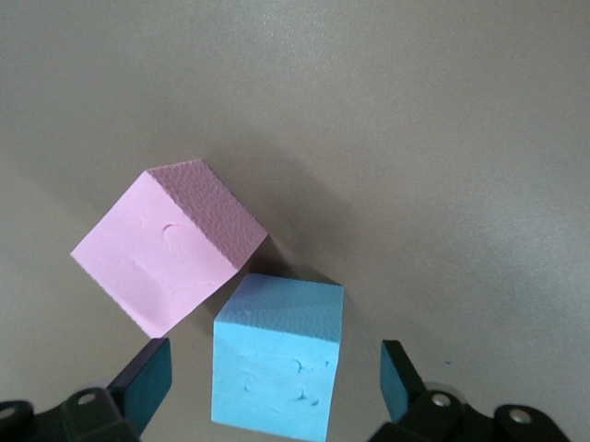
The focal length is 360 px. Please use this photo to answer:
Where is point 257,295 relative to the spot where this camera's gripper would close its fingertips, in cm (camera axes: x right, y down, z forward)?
(-1.2, -2.4, 3.1)

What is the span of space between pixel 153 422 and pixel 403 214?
0.779 ft

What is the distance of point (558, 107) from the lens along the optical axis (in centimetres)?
17.6

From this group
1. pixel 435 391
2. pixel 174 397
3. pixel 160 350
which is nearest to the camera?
pixel 435 391

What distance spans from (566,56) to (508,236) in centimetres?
9.1

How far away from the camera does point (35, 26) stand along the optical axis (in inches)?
7.95

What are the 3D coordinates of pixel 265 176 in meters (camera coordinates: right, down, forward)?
(-0.018, -0.028, 0.206)

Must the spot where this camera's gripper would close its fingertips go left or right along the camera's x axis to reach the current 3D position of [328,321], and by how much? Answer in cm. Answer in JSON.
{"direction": "right", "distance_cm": 2.6}

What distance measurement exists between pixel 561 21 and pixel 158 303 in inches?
9.12

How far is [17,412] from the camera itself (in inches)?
3.84

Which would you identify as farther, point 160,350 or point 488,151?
point 488,151

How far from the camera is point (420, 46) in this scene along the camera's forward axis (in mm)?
177

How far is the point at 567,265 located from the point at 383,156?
11.8 centimetres

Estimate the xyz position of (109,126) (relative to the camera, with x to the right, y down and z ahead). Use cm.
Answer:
(-11.2, -5.9, 21.1)

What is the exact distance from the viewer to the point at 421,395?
10.8cm

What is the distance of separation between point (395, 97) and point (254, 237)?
10.5 centimetres

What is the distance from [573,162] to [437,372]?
14.2 centimetres

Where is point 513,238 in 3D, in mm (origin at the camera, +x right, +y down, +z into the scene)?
(118, 8, 195)

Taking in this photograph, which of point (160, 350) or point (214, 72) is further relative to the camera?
point (214, 72)

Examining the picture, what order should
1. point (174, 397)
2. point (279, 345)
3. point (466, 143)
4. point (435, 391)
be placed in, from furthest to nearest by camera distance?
point (174, 397)
point (466, 143)
point (279, 345)
point (435, 391)

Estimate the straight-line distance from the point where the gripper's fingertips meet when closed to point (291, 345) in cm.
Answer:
1.0

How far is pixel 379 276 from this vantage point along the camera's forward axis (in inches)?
8.34

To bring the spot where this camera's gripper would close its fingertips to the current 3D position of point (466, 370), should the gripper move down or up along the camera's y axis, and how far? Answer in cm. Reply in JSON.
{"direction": "down", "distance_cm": 2.8}

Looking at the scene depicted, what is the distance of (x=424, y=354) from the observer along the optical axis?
22.0 cm

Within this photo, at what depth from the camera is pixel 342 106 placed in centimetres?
19.0

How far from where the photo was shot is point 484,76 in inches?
6.96
